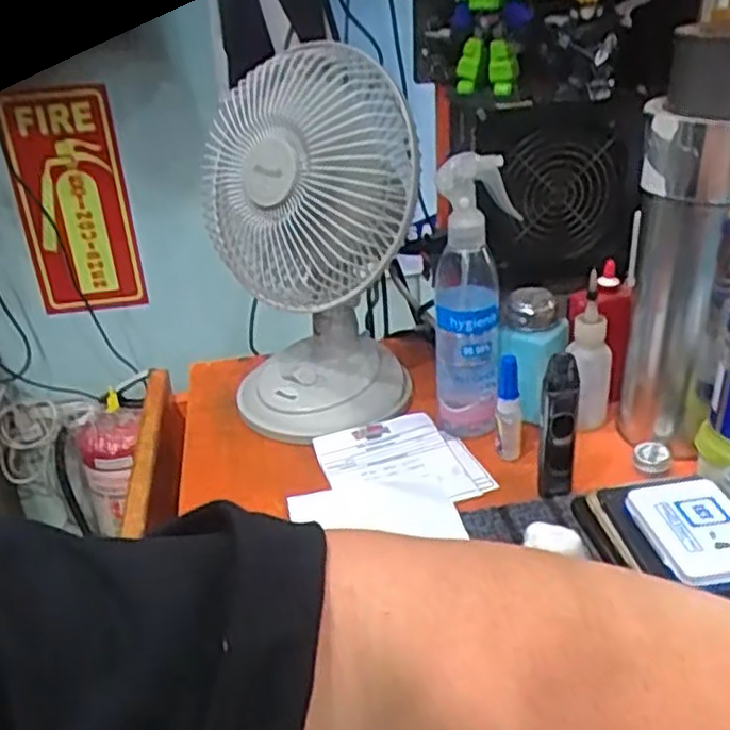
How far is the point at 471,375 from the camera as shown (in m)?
0.616

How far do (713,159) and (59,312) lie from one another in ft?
3.635

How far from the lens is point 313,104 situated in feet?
1.749

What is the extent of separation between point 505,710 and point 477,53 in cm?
51.4

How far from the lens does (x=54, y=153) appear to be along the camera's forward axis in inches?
48.05

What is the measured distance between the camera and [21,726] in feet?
0.624

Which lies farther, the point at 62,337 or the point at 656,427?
the point at 62,337

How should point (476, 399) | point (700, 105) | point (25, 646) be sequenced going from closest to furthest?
point (25, 646) → point (700, 105) → point (476, 399)

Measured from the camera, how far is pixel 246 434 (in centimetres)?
68.5

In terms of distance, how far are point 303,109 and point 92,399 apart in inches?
37.01

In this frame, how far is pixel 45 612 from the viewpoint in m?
0.210

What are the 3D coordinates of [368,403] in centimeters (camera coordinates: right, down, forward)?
(0.3, 3.3, 66.1)

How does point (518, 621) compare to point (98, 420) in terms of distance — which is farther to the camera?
point (98, 420)

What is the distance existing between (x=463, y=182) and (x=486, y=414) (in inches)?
7.25

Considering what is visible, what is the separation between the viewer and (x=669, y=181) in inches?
20.14

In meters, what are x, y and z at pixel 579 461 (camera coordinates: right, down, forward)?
(0.163, 0.073, 0.591)

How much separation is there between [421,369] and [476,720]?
542 mm

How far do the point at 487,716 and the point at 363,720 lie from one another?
36 mm

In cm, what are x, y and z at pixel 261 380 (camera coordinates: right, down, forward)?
(-9.4, 1.4, 70.9)

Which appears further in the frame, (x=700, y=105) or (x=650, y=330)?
(x=650, y=330)

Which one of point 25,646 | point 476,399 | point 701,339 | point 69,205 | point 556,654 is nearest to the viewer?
point 25,646

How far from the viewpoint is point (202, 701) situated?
211 millimetres

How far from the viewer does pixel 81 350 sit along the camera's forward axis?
1.337 metres
